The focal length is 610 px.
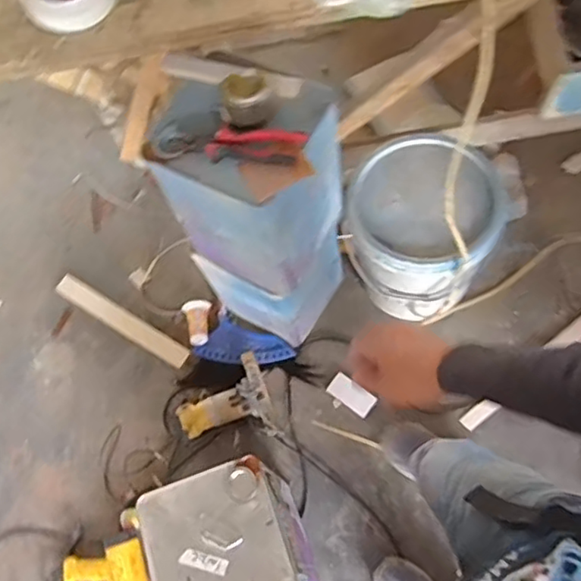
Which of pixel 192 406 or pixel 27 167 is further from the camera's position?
pixel 27 167

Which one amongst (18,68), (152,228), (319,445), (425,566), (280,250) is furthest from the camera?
(152,228)

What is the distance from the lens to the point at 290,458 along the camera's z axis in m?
1.373

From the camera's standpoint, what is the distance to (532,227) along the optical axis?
1540 mm

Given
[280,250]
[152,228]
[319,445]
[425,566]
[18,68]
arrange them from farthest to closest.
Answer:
[152,228] > [319,445] > [425,566] > [280,250] > [18,68]

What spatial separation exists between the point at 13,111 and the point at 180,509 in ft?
4.111

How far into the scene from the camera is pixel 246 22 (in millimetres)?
800

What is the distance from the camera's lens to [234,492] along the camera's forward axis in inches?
41.38

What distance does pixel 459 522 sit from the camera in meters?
0.683

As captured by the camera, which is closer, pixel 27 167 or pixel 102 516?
pixel 102 516

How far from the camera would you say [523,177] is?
5.052 feet

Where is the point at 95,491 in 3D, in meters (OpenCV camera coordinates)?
(-0.458, 0.472, 1.432)

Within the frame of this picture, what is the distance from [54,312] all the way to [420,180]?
1002mm

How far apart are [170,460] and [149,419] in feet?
0.407

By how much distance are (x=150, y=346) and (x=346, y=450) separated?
1.762ft

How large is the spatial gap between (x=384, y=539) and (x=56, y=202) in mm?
1221

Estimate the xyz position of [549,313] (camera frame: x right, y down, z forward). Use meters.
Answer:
(0.604, 0.054, 1.423)

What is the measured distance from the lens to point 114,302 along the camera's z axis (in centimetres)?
156.0

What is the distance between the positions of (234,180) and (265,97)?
12.6 cm

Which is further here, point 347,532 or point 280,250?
point 347,532

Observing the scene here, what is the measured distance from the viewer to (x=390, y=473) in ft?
4.421

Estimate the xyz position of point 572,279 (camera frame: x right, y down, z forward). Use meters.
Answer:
(0.656, -0.026, 1.422)

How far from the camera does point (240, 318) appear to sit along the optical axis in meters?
1.490
